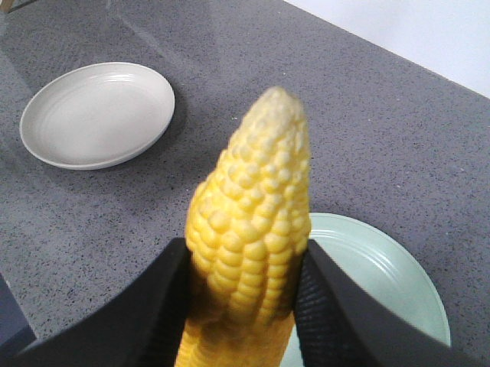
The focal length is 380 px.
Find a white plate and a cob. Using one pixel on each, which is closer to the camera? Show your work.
White plate: at (95, 115), depth ≈ 53.4 cm
Cob: at (249, 222), depth ≈ 9.7 cm
Comparison: 9.7 < 53.4
Closer: cob
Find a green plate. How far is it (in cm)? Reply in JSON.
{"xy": [383, 268], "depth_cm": 36.9}
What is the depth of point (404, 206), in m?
0.434
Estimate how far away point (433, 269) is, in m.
0.386
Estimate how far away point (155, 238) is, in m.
0.419
